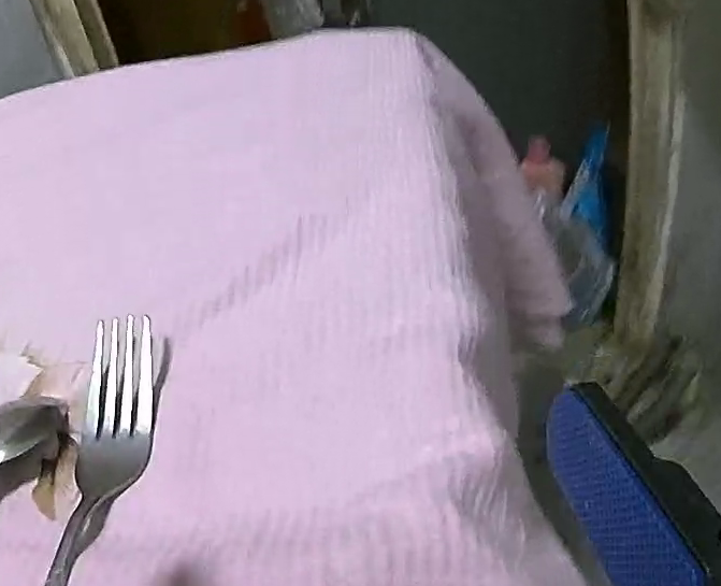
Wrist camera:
1. Estimate depth: the spot at (490, 366). Report lengths in metres.
about 0.21 m
2. Looking at this photo, what's the depth of the spot at (113, 61) in metres?
about 0.77 m
3. Let me check the distance from the spot at (426, 227) to the spot at (306, 155). Report lengths in metres.
about 0.08 m
4. Tell me the distance from the viewpoint to the spot at (552, 103). Report lengths in metres.
about 1.16 m
5. Camera-to-spot at (426, 227) range in metres?
about 0.25 m
6. Can you see whether the spot at (13, 361) or the spot at (515, 520) is farther from the camera?
the spot at (13, 361)
7. Along the viewing direction, how far away is the spot at (306, 155) in metres?
about 0.31 m
8. What distance separates the spot at (490, 366) from the spot at (113, 61) in metres?
about 0.74 m
